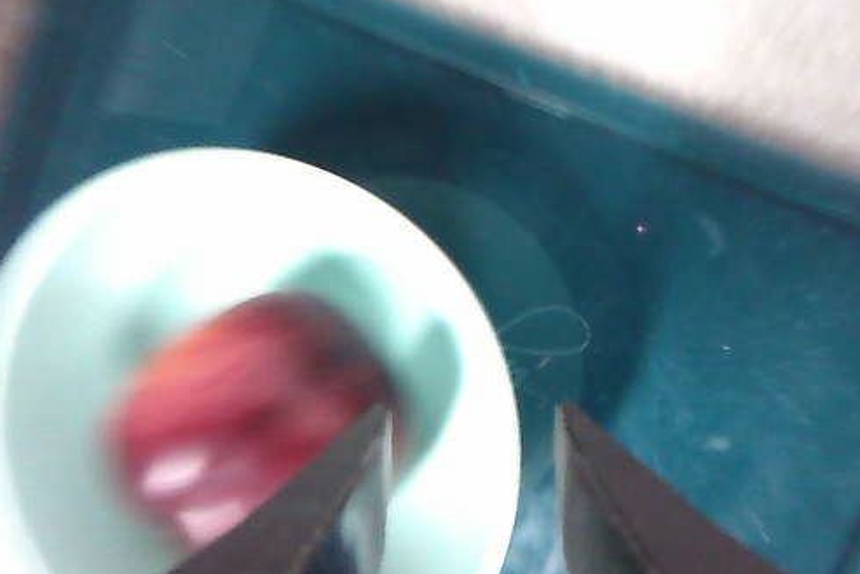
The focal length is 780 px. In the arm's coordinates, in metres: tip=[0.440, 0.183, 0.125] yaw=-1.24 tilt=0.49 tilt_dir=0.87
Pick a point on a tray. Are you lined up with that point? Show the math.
Tray: at (733, 334)
Spot straight below the gripper: (514, 404)
Gap right in the picture ≈ 0.044 m
Gap up in the picture ≈ 0.012 m
Picture right, in the arm's axes = (cos(yaw), sin(yaw)) = (cos(-1.24), sin(-1.24)) = (0.325, -0.946)
Picture up, in the arm's axes = (-sin(yaw), cos(yaw)) = (0.946, 0.325)
Move = gap right · picture right + gap up · picture up = 0.044 · (0.325, -0.946) + 0.012 · (0.946, 0.325) = (0.026, -0.038) m
Goal = tip + move = (0.440, 0.183) + (0.026, -0.038) = (0.466, 0.145) m
Distance to move = √(0.026² + (-0.038)²) = 0.046 m
Lined up (within 0.02 m)? 0.046 ≥ 0.02, so no
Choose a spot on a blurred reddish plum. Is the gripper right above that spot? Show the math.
Blurred reddish plum: at (239, 421)
Spot straight below the gripper: (514, 404)
Gap right in the picture ≈ -0.058 m
Gap up in the picture ≈ -0.006 m
Picture right, in the arm's axes = (cos(yaw), sin(yaw)) = (cos(-1.24), sin(-1.24)) = (0.325, -0.946)
Picture up, in the arm's axes = (-sin(yaw), cos(yaw)) = (0.946, 0.325)
Move = gap right · picture right + gap up · picture up = -0.058 · (0.325, -0.946) + (-0.006) · (0.946, 0.325) = (-0.025, 0.053) m
Goal = tip + move = (0.440, 0.183) + (-0.025, 0.053) = (0.415, 0.236) m
Distance to move = √((-0.025)² + 0.053²) = 0.059 m
Lined up (within 0.02 m)? 0.059 ≥ 0.02, so no
